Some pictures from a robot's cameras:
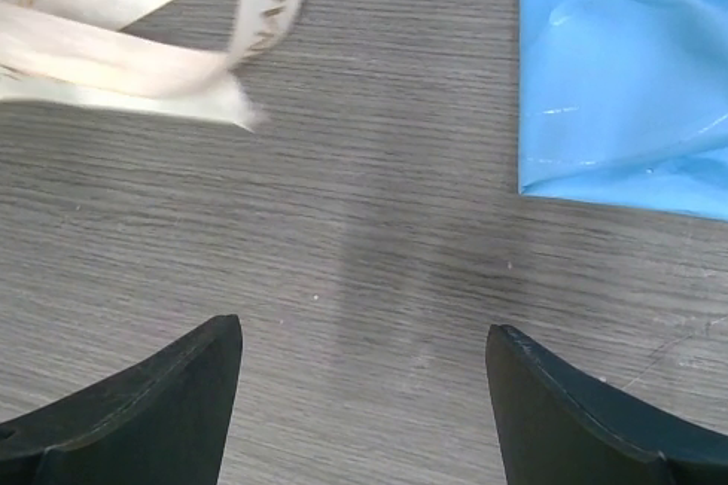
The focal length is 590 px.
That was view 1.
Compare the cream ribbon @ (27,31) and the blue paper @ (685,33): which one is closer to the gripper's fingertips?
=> The blue paper.
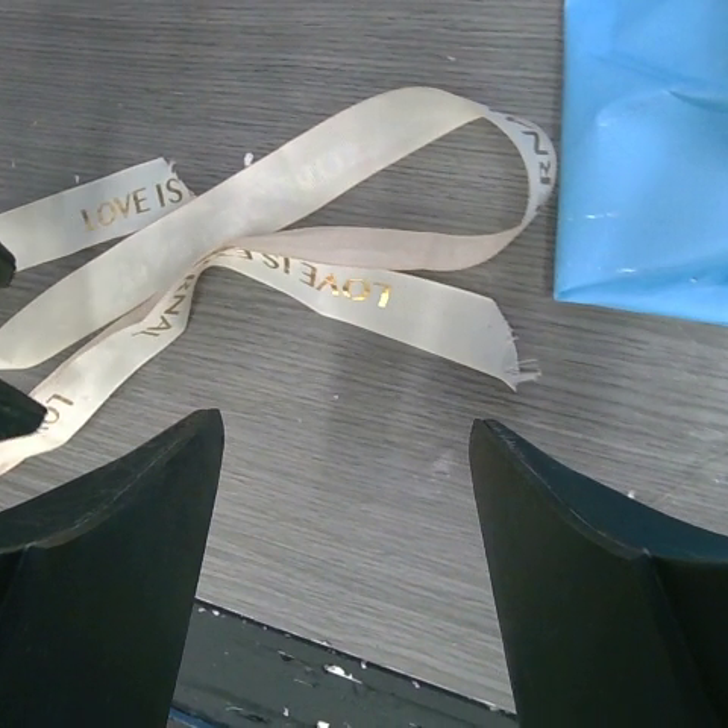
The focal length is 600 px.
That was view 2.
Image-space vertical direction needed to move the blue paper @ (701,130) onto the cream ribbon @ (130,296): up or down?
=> Down.
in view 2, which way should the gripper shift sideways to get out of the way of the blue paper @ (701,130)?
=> Left.
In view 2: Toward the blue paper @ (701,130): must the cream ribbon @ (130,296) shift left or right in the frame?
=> Right.
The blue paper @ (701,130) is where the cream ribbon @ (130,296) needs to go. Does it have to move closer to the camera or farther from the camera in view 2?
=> Closer.
